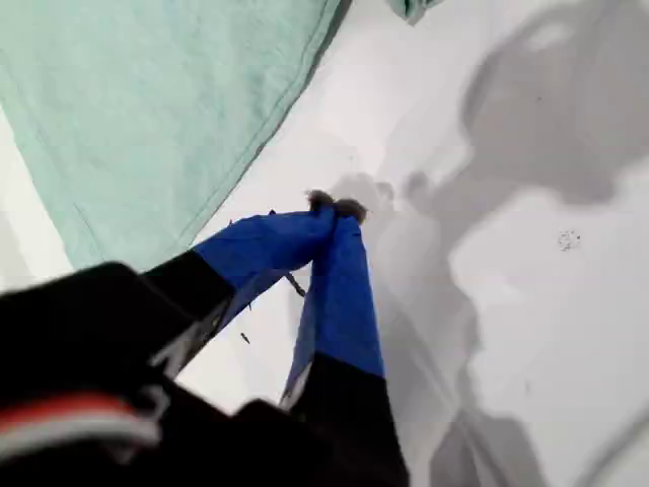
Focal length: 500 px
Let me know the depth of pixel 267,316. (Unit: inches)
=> Around 8.1 inches.
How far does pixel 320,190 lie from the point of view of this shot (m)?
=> Around 0.187 metres.
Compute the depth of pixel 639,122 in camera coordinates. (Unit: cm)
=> Around 13.2 centimetres.
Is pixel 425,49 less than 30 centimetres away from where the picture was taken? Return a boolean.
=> True
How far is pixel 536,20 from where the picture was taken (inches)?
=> Around 5.6 inches.
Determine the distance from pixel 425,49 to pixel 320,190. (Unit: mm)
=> Around 60 millimetres.
